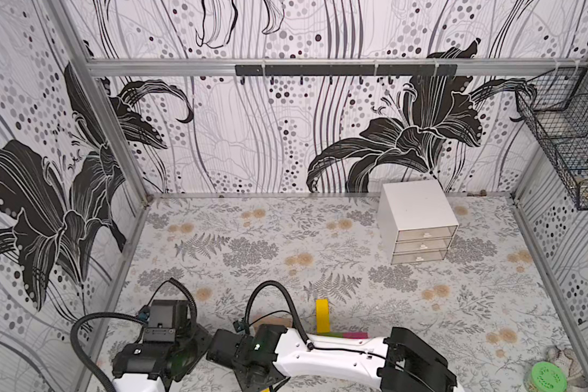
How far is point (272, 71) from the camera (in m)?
0.919
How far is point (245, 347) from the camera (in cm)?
68.9
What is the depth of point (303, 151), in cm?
115.8
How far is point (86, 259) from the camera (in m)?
0.984
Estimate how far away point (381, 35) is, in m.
0.904
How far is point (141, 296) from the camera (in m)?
1.013
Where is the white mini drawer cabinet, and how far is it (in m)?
(418, 224), 0.988 m
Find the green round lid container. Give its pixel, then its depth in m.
(542, 379), 0.821 m
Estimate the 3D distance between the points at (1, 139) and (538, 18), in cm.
110.9
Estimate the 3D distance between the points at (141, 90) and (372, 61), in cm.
58.1
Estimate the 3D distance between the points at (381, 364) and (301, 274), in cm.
54.3
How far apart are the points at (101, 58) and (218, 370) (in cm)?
77.7
